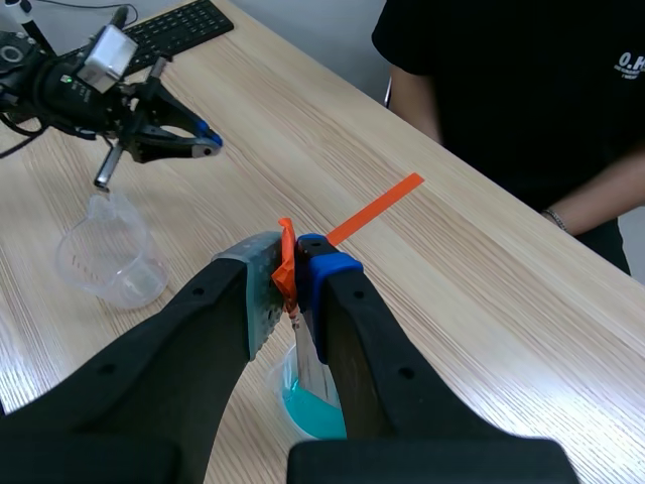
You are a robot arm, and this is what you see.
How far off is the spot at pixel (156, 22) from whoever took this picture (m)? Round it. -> The spot at pixel (156, 22) sits about 0.75 m away.
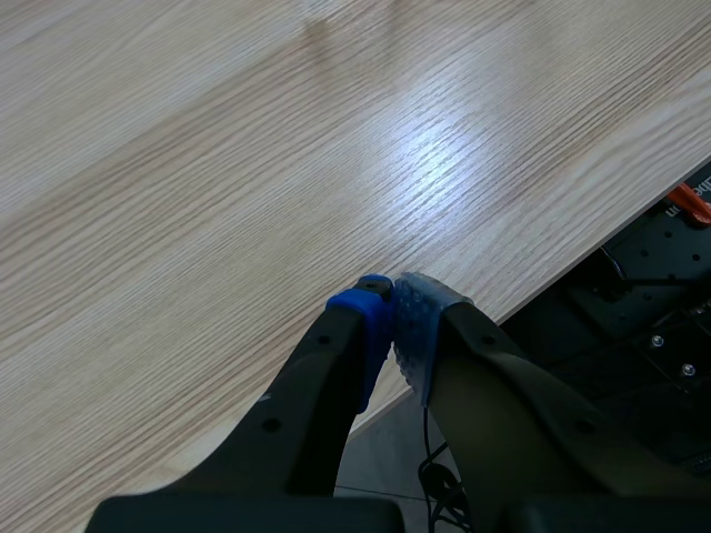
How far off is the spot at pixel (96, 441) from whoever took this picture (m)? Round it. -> The spot at pixel (96, 441) sits about 0.18 m away.
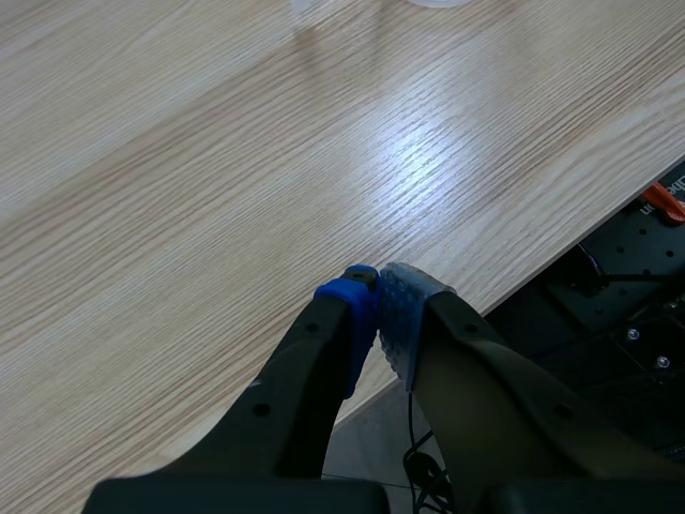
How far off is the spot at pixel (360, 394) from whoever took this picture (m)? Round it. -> The spot at pixel (360, 394) sits about 0.17 m away.
